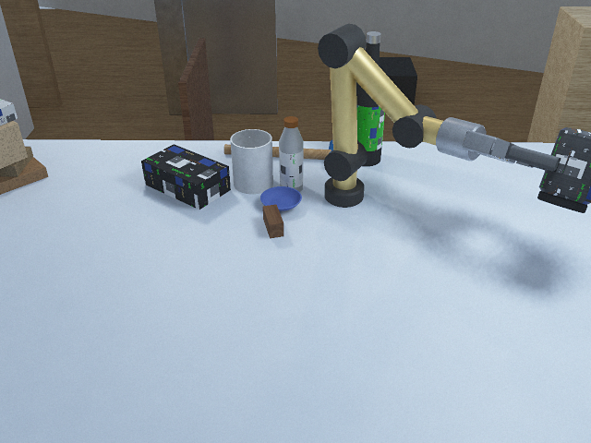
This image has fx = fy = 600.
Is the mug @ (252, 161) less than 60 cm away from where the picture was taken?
No.
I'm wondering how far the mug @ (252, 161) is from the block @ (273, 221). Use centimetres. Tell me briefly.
16.5 cm
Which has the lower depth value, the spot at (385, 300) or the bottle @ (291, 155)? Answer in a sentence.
The spot at (385, 300) is nearer the lens.
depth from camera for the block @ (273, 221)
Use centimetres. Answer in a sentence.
The depth is 117.9 cm.
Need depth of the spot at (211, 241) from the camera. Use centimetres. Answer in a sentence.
It's 118.0 cm away.
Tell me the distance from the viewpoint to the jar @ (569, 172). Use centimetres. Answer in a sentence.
It's 96.1 cm away.
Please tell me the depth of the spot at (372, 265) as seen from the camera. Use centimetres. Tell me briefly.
About 111.8 cm from the camera.
